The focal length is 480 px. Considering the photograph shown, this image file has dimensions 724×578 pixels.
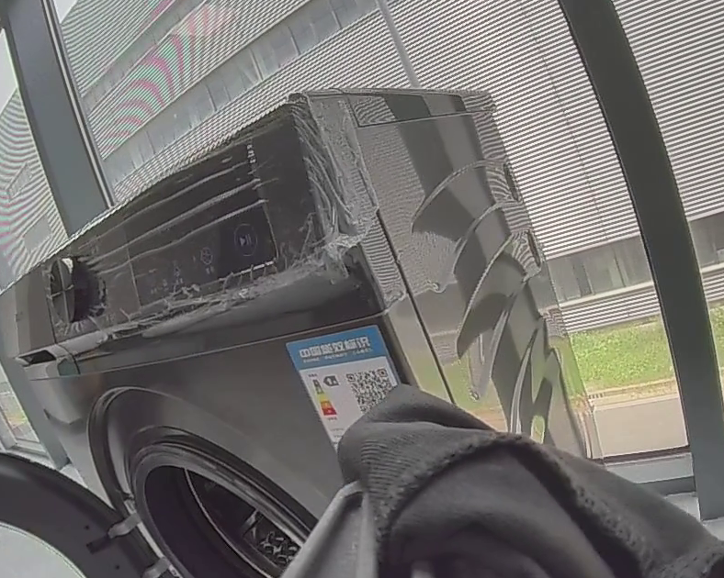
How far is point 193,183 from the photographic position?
0.925 feet

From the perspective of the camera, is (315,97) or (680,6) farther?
(680,6)

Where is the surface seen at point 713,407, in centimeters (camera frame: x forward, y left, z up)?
(65.1, -55.8, -20.5)

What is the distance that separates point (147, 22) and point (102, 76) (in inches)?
11.42

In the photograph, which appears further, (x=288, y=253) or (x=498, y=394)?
(x=498, y=394)

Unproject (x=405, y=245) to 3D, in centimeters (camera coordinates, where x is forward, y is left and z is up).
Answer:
(27.6, -2.5, 2.5)

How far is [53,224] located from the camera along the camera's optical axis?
1569 mm

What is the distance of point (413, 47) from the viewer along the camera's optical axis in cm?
79.1

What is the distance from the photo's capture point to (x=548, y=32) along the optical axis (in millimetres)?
677

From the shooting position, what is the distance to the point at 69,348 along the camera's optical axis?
438 mm

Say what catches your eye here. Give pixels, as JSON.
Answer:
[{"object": "cloth", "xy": [564, 577]}]

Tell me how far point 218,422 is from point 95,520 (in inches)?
13.21

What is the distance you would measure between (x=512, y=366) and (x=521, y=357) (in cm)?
3.0

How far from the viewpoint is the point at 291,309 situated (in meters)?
0.273

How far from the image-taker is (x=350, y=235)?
23.9 cm

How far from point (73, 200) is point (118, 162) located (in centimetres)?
18.8

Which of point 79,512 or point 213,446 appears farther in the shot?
point 79,512

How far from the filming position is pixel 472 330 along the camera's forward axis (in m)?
0.330
